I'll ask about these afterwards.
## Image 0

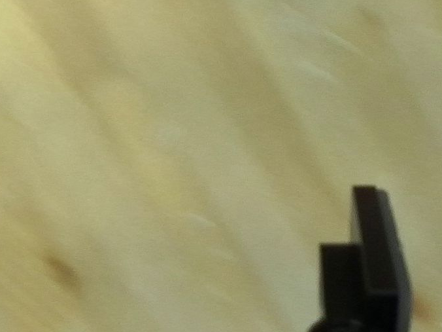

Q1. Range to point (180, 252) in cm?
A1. I'd estimate 33.9 centimetres.

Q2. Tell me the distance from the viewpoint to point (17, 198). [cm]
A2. Approximately 33.9 centimetres.

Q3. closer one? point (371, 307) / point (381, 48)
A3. Point (371, 307), by the look of it.

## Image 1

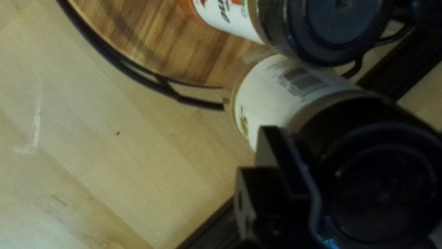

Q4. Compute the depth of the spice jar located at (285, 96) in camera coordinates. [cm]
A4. It's roughly 18.4 centimetres from the lens.

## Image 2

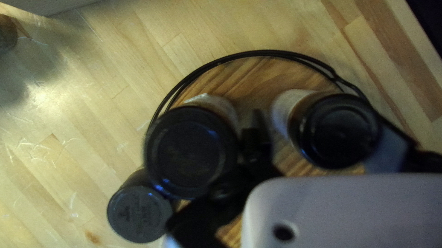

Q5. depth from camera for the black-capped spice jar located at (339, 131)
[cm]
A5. About 13.5 centimetres from the camera.

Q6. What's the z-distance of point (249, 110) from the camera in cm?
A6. The depth is 26.0 centimetres.

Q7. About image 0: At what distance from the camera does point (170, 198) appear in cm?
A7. The depth is 33.6 centimetres.

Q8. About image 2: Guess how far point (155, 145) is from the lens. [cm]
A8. It's roughly 12.8 centimetres from the lens.

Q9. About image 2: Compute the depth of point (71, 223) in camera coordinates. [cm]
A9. Estimated at 30.9 centimetres.

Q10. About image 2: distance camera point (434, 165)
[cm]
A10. The depth is 10.7 centimetres.

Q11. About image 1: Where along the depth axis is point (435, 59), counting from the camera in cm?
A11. The camera is 36.8 centimetres from point (435, 59).

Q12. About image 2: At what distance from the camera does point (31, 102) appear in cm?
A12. 28.6 centimetres, roughly.

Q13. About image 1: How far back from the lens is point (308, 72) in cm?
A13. About 19.6 centimetres.

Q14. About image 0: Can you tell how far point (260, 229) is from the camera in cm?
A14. Roughly 33.6 centimetres.

